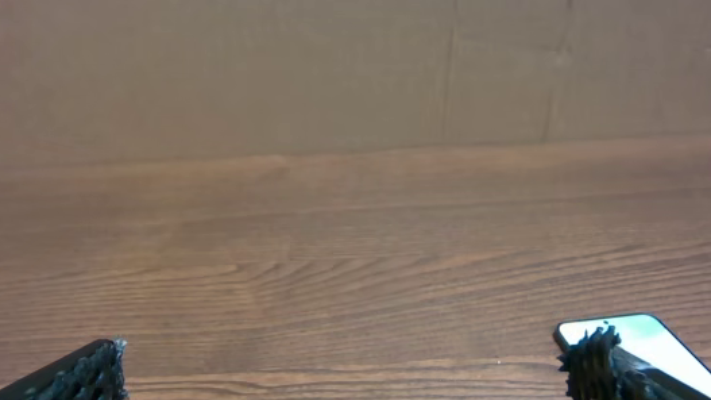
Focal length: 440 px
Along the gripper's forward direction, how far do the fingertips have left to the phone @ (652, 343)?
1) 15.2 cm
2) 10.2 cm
1
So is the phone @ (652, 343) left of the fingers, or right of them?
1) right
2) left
1
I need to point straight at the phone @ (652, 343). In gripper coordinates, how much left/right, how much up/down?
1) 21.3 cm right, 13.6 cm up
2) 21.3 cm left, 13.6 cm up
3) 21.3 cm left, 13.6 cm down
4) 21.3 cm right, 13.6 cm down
4
